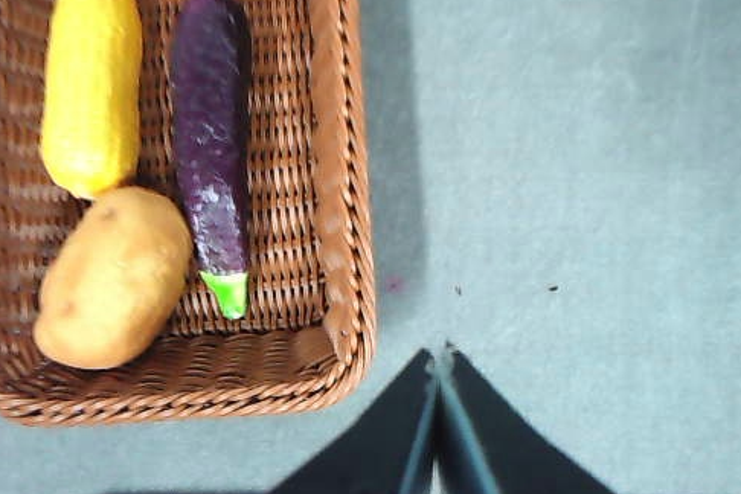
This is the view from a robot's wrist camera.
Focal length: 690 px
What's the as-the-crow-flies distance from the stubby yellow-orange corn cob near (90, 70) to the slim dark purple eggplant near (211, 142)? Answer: 0.068 m
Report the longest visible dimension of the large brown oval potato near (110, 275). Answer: 0.088 m
